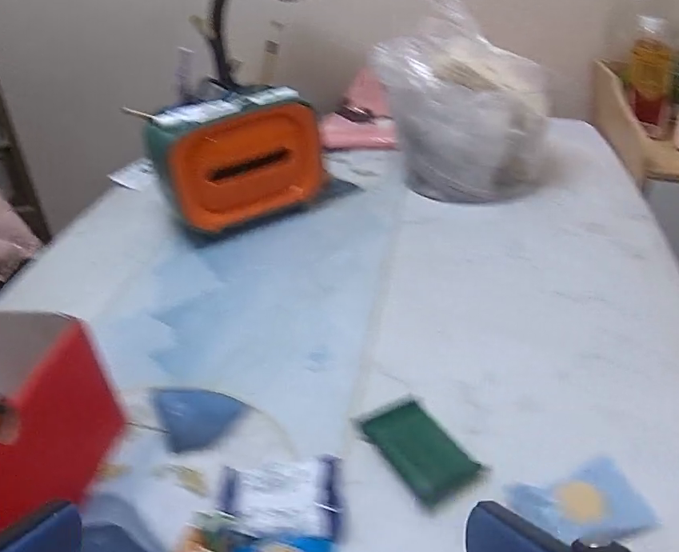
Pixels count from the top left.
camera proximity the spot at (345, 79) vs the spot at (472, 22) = spot at (472, 22)
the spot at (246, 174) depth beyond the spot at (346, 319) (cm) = 13.4
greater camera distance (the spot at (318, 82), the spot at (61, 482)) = spot at (318, 82)
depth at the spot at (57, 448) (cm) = 35.5
